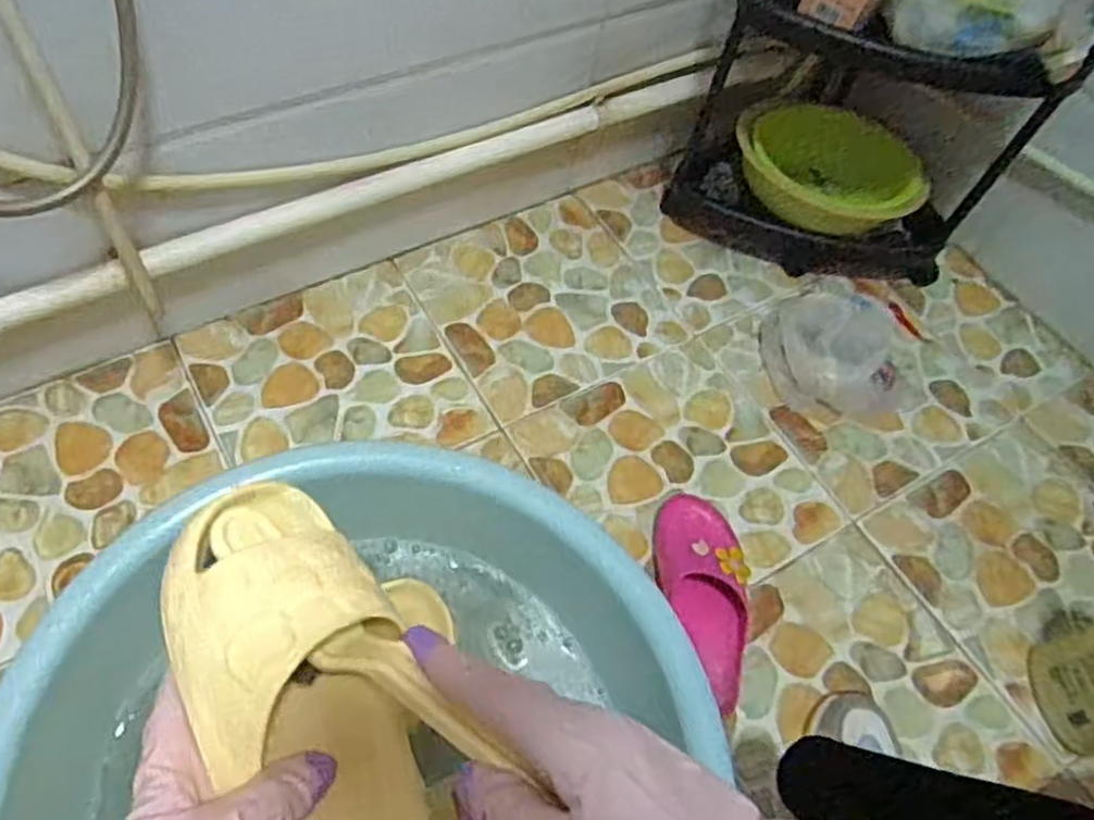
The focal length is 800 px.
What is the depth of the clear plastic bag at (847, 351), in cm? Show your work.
Opposite edges: (759, 344), (917, 344)
True size ≈ 20.5 cm
Size in pixels = 917 - 759 = 158 px
Distance = focal length · true size / size in pixels = 800 · 20.5 / 158 = 103.8 cm
